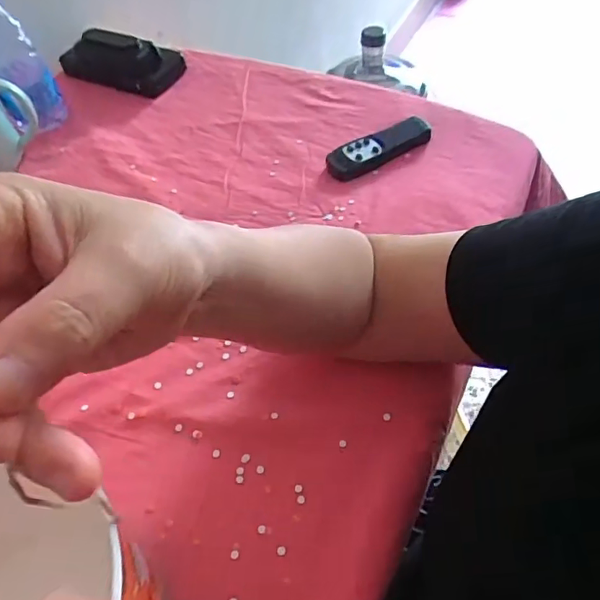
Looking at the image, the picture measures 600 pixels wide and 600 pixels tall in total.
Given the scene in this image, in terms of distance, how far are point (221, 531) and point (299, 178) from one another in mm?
343

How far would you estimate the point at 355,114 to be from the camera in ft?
1.98

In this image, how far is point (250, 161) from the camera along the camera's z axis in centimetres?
57.0

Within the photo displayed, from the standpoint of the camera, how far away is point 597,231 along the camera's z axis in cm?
30.3

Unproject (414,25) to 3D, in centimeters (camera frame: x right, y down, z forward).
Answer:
(49.1, -117.9, 227.7)

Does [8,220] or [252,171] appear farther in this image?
[252,171]

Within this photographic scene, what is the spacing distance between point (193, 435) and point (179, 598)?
10.4cm

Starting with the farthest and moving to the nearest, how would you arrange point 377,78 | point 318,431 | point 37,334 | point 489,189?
point 377,78 → point 489,189 → point 318,431 → point 37,334

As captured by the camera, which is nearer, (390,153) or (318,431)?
(318,431)

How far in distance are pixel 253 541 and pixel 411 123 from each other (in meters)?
0.44

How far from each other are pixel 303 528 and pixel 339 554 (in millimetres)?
27

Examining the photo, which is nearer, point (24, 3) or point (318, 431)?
point (318, 431)

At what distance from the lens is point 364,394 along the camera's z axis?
38.9 cm

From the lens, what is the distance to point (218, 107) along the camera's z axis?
24.68 inches

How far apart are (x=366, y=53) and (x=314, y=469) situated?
3.975ft

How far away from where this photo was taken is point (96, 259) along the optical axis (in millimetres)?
149

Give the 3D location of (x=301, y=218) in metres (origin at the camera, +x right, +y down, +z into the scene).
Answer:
(0.001, -0.078, 0.504)

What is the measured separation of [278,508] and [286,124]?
1.373 feet

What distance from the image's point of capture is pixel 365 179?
1.756ft

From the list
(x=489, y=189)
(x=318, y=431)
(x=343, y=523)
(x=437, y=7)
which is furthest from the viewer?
(x=437, y=7)

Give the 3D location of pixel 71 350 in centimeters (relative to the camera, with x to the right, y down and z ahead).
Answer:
(-5.8, 1.3, 13.5)

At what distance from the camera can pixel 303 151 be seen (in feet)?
1.87

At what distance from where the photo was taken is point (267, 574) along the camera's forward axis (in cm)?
33.0
